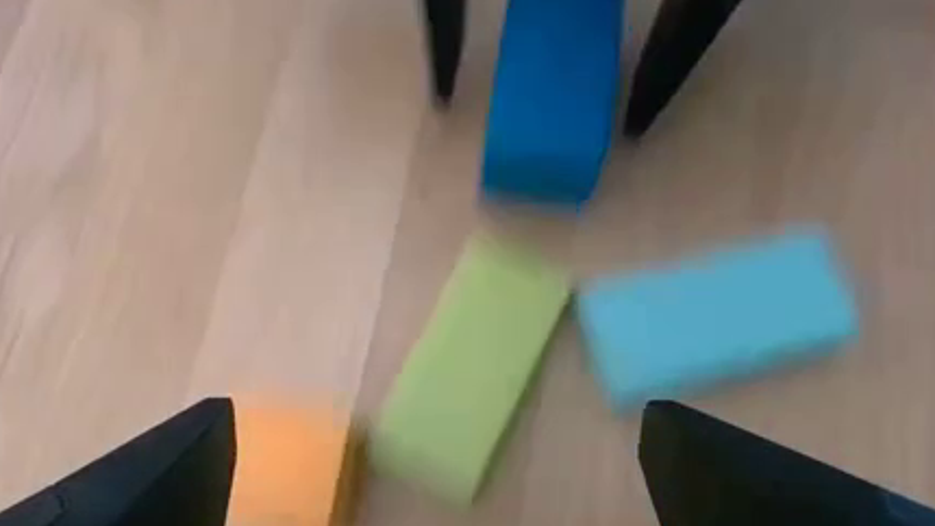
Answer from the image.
[request] Does nudging the green bar toward the right edge of the picture mean closing in on the small light-blue block seen at 699,322 sideways?
[reply] yes
[request] If the aim is to nudge the small light-blue block seen at 699,322 so it ends up further from the green bar, should the gripper contact the small light-blue block seen at 699,322 on its right or left side from the camera's perspective?
[reply] left
